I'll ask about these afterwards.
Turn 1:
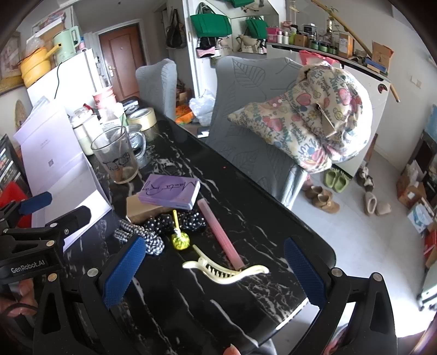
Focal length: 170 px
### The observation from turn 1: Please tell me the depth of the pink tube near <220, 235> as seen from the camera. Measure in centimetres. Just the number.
23.6

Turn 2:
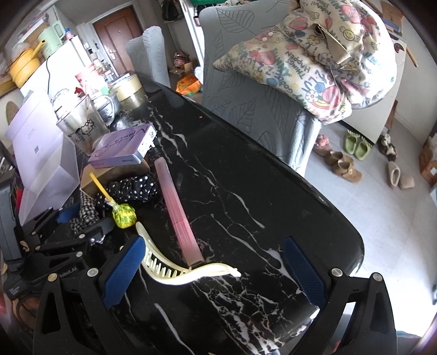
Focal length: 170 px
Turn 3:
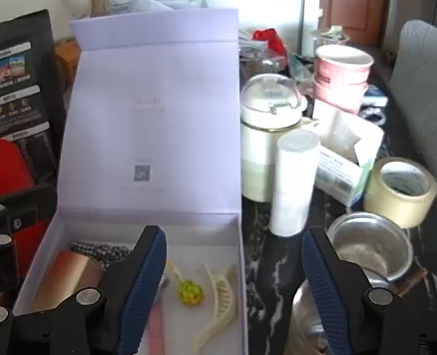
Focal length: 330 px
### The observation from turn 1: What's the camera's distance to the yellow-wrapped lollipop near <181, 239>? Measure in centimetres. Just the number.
22.2

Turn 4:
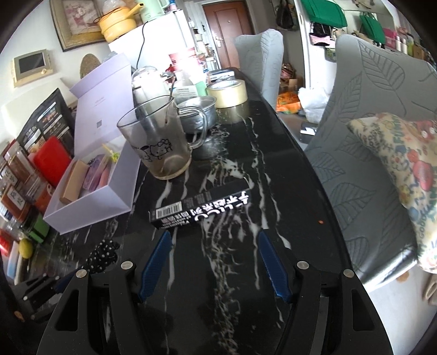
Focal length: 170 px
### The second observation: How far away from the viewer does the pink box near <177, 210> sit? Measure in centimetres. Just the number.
15.2

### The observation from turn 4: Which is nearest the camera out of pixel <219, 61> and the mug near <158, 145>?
mug near <158, 145>

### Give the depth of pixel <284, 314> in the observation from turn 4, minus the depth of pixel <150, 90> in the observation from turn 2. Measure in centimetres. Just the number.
-28.5

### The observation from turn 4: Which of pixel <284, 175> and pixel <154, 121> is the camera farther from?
pixel <284, 175>

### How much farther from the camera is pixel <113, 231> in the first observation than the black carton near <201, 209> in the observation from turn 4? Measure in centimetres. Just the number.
8.5

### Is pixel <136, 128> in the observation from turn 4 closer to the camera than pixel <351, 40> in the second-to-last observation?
yes

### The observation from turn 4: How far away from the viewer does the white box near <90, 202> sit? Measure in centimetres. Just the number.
20.2

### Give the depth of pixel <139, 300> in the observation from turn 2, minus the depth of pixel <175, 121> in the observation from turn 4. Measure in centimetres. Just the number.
-7.9

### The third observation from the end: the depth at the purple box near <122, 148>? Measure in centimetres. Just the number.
15.8

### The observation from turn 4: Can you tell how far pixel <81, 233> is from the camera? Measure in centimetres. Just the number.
22.7

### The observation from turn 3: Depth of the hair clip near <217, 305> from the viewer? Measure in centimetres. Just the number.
30.6

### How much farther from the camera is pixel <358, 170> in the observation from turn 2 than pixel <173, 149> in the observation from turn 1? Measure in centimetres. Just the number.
45.3

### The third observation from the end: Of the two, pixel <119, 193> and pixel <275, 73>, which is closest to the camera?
pixel <119, 193>

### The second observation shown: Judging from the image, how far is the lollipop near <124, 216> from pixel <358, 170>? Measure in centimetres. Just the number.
133.0

